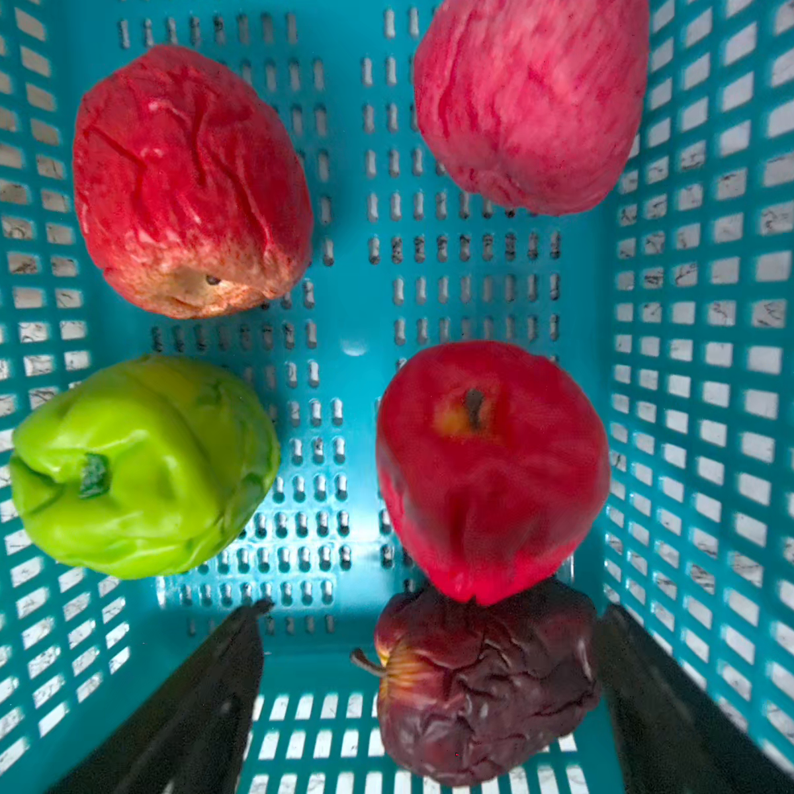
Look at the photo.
For this image, determine the depth of the wrinkled green apple near [139, 466]. (in cm) Roughly is fine.

about 13cm

For this image, determine the depth of the smooth red apple near [489, 474]. (in cm) Roughly is fine.

about 12cm

Quick check: the smooth red apple near [489, 474] wider than 3cm? Return a boolean.

true

What's the straight distance from the wrinkled green apple near [139, 466] over to the smooth red apple near [489, 474]? (in cm) Roughly is fine.

about 10cm

